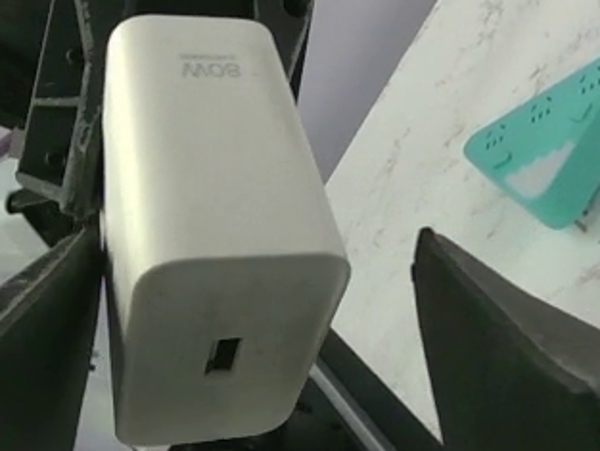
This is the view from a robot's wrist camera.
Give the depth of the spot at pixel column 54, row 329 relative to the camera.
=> Estimated at 12cm.
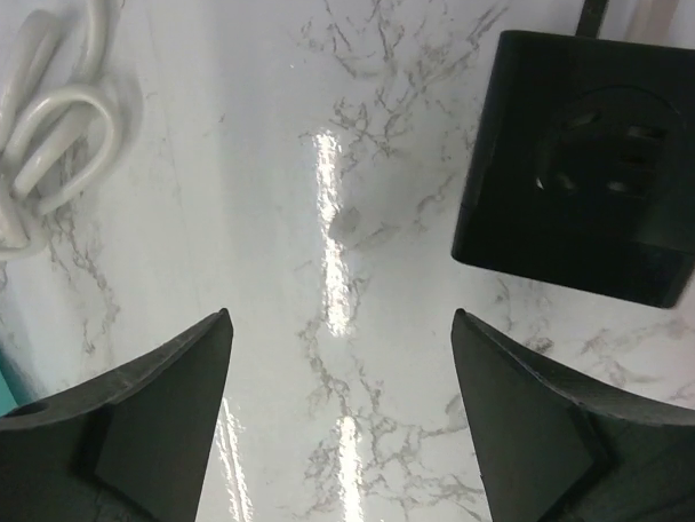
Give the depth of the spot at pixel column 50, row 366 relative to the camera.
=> Estimated at 28cm.
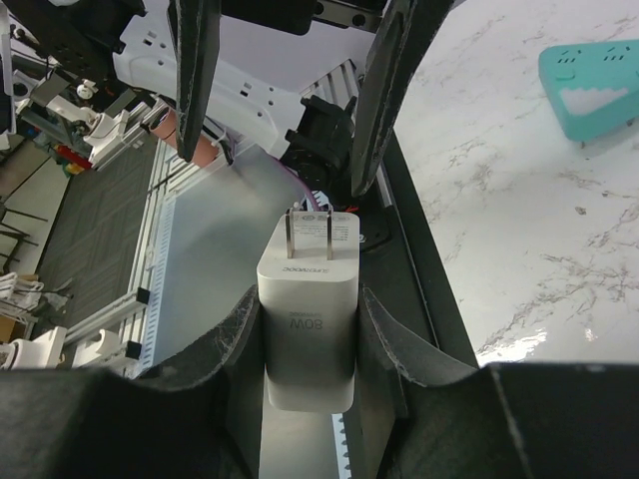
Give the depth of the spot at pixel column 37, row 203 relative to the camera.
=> Estimated at 451cm.
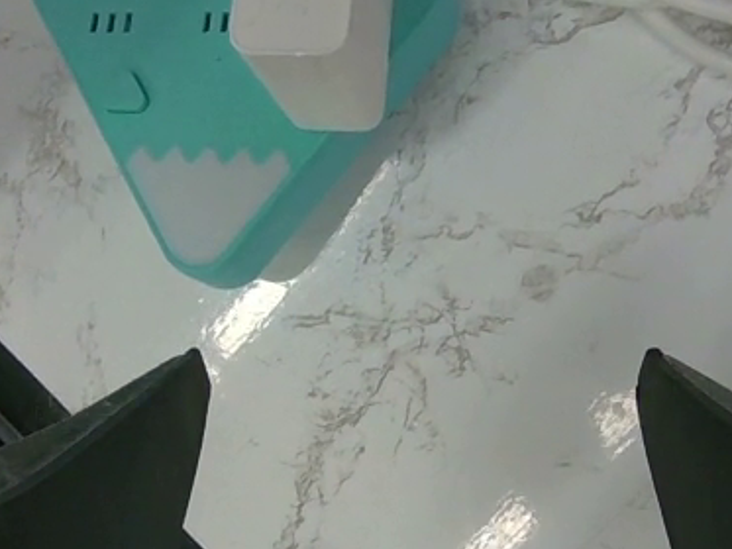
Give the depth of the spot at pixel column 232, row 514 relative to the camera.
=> Estimated at 31cm.
